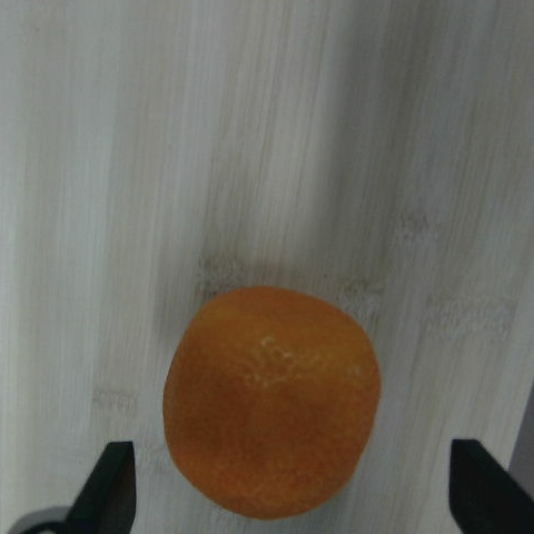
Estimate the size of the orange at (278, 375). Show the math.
True size ≈ 7.0 cm
Edge pixels: (230, 509), (308, 296)
Size in the image = sqrt((308 - 230)^2 + (509 - 296)^2) = 227 px
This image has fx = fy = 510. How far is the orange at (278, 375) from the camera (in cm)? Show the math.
Distance from the camera = focal length * true size / size in the image = 510 * 7.0 / 227 = 15.7 cm
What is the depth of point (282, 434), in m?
0.145
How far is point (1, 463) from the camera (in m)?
0.218
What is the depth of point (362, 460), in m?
0.221
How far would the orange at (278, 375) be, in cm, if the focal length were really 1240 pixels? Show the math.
Distance from the camera = focal length * true size / size in the image = 1240 * 7.0 / 227 = 38.2 cm
